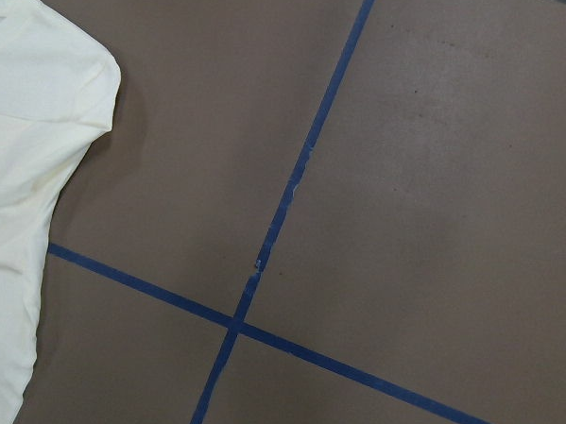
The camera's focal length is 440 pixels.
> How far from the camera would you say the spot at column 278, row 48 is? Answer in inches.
Maybe 17.1 inches.
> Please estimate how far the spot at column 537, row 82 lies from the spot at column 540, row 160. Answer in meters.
I get 0.076 meters.
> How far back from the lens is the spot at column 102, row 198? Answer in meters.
The spot at column 102, row 198 sits about 0.419 meters away.
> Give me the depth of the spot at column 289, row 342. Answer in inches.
The depth is 15.1 inches.
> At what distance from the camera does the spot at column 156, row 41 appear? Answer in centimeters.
I'd say 44.5 centimeters.
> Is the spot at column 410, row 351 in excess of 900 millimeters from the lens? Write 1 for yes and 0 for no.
0
